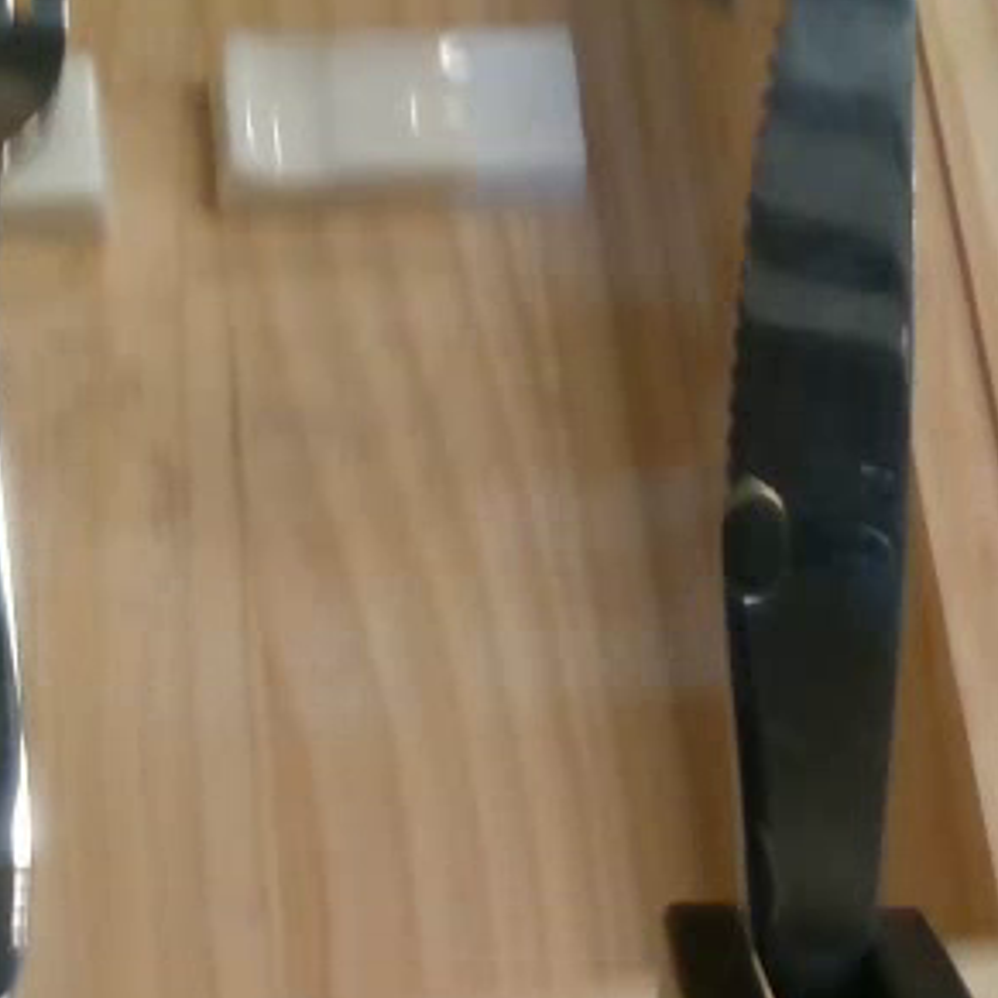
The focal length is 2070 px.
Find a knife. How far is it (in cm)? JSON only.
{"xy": [821, 324], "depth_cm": 16.5}
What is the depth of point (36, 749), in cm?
39.7
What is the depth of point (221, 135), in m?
0.43
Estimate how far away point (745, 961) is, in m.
0.17
